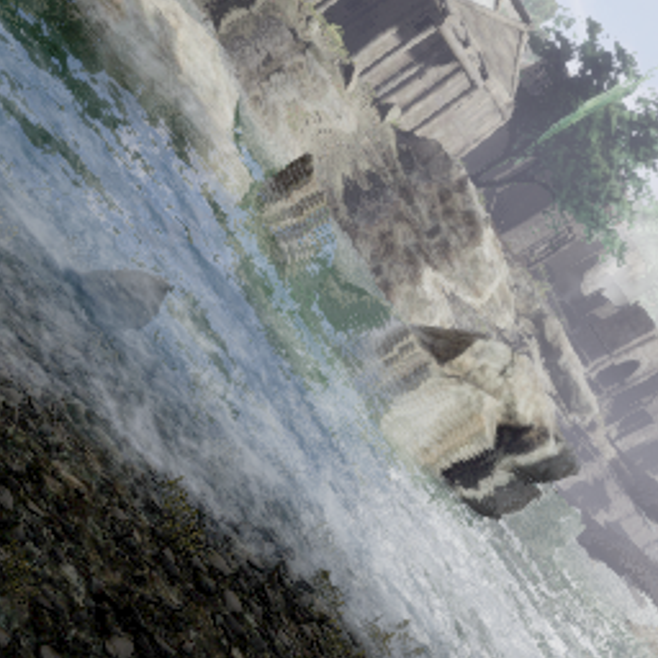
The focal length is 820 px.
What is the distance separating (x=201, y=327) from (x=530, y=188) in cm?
5200

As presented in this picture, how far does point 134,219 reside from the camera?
12.2m

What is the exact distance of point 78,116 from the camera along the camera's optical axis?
1261 centimetres

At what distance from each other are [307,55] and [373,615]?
25.1 meters

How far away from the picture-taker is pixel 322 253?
734 inches

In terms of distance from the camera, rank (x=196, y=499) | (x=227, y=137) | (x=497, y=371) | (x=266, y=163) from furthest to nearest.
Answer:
1. (x=266, y=163)
2. (x=497, y=371)
3. (x=227, y=137)
4. (x=196, y=499)

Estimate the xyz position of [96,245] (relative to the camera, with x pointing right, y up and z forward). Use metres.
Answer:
(-2.75, 1.01, 9.51)

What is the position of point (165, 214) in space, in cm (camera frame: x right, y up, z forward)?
(-280, 199, 1378)

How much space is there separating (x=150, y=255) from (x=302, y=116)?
19.1 metres

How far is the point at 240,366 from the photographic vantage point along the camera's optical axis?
1222 cm

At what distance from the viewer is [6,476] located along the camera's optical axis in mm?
4853

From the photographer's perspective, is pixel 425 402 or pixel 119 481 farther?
pixel 425 402

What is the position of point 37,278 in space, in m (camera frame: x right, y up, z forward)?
(-2.78, 0.50, 7.64)

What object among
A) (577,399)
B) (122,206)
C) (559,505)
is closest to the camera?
(122,206)

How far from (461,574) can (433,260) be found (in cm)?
2277

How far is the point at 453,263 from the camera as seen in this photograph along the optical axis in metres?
37.8

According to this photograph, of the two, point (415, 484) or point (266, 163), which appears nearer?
point (415, 484)

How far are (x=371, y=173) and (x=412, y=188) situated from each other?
2912 mm

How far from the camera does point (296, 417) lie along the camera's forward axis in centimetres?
1342

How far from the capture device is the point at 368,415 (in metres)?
19.0

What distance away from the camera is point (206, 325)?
11.9m

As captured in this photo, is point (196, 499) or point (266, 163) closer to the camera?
point (196, 499)

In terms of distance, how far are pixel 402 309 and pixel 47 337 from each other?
2369 cm
